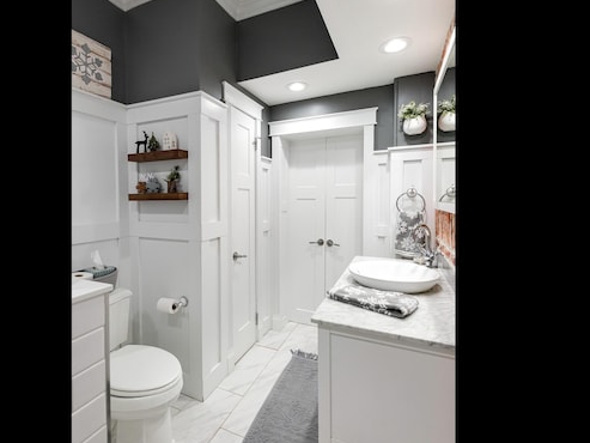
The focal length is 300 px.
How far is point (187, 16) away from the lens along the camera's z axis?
5.55ft

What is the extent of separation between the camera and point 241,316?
7.25 ft

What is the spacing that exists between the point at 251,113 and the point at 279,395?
1980 mm

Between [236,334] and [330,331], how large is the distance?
127 centimetres

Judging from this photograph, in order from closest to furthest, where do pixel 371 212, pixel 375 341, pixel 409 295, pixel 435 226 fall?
pixel 375 341
pixel 409 295
pixel 435 226
pixel 371 212

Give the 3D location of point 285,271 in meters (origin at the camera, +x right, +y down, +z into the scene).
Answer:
(-0.10, 0.49, 2.96)

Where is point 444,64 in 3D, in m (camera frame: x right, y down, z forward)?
(0.73, -0.78, 1.59)

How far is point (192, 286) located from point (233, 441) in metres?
0.82

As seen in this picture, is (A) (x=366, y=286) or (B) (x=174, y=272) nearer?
(A) (x=366, y=286)

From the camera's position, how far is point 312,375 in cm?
203

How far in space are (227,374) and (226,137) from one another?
161cm

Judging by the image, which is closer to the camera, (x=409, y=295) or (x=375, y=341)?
(x=375, y=341)

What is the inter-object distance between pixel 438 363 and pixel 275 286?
6.61 ft

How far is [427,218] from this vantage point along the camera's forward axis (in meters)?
2.11

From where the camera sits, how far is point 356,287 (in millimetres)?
1349

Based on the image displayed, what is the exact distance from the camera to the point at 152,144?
5.62ft

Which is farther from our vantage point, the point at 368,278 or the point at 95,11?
the point at 95,11

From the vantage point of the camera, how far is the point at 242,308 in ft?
7.31

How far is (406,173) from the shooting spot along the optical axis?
7.33ft

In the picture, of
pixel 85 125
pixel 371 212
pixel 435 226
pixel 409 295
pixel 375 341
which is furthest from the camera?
pixel 371 212

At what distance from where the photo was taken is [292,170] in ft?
9.68

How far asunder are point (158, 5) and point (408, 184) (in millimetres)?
1980

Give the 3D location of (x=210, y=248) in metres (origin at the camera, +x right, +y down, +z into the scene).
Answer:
(-0.53, 0.17, 1.81)
